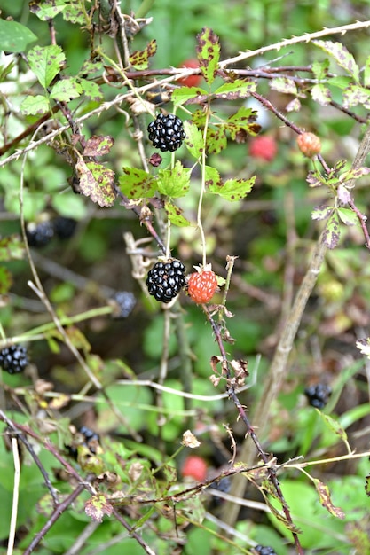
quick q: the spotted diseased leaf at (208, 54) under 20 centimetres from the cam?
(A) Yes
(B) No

(B) No

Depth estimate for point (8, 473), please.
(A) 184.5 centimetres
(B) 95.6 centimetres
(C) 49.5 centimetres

(C) 49.5 centimetres

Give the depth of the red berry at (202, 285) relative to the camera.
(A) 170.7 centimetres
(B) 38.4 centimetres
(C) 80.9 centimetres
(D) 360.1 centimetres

(B) 38.4 centimetres

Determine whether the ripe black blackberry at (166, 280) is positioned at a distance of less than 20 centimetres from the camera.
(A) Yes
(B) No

(B) No

